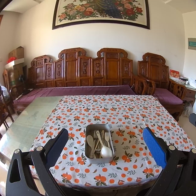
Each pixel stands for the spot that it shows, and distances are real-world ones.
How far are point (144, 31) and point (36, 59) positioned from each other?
2155 millimetres

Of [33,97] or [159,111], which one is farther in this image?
[33,97]

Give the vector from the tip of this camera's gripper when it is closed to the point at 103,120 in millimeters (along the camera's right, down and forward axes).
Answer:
(21, 110, 472)

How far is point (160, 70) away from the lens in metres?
1.433

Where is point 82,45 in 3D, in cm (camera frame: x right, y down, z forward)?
(-28.7, -91.8, 143.5)

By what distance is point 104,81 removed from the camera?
5.086ft

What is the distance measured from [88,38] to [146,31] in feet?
3.518

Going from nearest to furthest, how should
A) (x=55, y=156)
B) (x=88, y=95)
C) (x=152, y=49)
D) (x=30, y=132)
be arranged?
(x=55, y=156) < (x=30, y=132) < (x=88, y=95) < (x=152, y=49)

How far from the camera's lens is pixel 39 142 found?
1.378 feet

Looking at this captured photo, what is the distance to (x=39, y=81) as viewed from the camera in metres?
1.604

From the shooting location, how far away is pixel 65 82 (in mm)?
1585

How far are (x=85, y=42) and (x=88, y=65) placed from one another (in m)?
0.449

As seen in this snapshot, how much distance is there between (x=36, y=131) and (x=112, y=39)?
1.649 meters

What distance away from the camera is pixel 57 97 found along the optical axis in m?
0.933

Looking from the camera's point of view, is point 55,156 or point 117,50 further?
point 117,50

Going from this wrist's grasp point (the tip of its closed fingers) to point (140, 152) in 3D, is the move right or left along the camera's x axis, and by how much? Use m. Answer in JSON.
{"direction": "right", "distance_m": 0.193}

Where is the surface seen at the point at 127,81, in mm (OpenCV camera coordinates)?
(501, -295, 1534)

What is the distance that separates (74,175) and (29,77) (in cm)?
207.5

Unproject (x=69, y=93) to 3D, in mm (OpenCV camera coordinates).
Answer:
(-410, -60, 1295)

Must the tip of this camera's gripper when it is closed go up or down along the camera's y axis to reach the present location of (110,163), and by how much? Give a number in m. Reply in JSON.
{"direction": "down", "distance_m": 0.243}

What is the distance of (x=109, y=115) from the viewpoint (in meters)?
0.646

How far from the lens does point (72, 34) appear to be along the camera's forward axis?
134.5 centimetres

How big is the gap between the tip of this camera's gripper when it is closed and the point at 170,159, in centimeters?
9.6

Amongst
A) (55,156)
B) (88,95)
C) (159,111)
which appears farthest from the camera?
(88,95)

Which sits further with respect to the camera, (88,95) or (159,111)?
(88,95)

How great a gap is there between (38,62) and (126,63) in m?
1.704

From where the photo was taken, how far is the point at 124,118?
0.610 m
